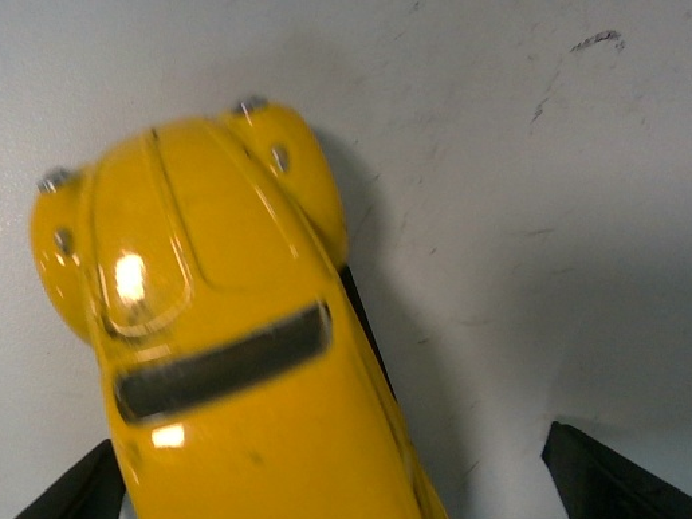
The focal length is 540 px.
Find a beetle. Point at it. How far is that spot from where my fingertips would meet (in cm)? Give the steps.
Where the fingertips would meet: at (309, 448), depth ≈ 10.0 cm
Beetle: at (239, 402), depth ≈ 7.5 cm
Forward = object depth - fingertip depth = 7.5 - 10.0 = -2.5 cm
Right of the fingertips ≈ -1.2 cm
Down from the fingertips ≈ -1.2 cm
Distance = √(forward² + right² + down²) = √((-2.5)² + (-1.2)² + (-1.2)²) = 3.0 cm
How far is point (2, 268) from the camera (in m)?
0.103
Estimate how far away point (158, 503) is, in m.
0.078
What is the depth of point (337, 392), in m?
0.075
